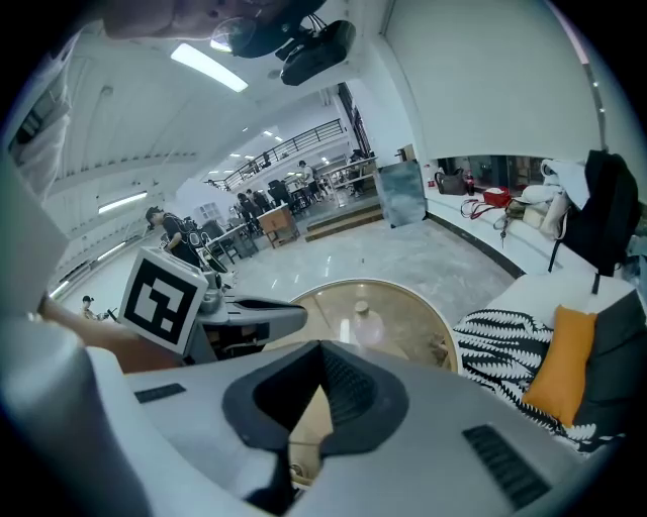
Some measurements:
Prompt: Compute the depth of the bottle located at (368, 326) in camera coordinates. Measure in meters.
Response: Around 0.32 m.

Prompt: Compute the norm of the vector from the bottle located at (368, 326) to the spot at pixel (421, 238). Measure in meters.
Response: It's about 1.52 m.

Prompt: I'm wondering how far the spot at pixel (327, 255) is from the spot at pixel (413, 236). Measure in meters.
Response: They're about 1.06 m apart.

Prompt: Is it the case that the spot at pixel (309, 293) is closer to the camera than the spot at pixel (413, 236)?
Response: Yes.

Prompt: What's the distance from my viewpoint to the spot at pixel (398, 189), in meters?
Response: Somewhere near 1.67 m.

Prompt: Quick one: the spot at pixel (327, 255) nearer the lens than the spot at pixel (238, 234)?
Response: Yes.

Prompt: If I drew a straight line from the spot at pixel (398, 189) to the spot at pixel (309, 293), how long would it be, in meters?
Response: I'd say 1.77 m.

